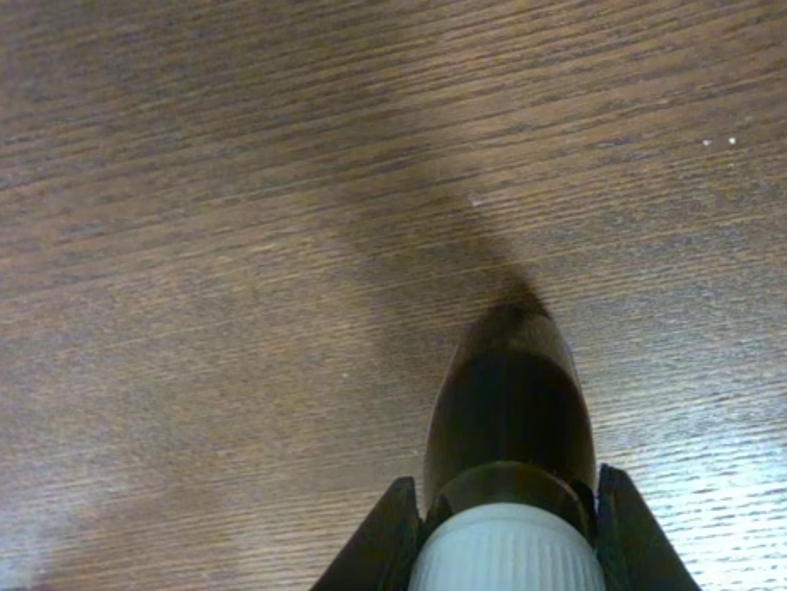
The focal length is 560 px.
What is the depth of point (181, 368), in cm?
17.8
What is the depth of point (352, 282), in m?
0.17
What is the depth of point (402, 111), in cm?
15.8
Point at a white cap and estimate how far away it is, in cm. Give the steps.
Position in the image: (507, 562)
Opposite edges: (417, 559), (594, 559)
Size in pixels = 594 − 417 = 177 px
Real size ≈ 2.2 cm
Depth = focal length × real size / size in pixels = 560 × 2.2 / 177 = 7.0 cm
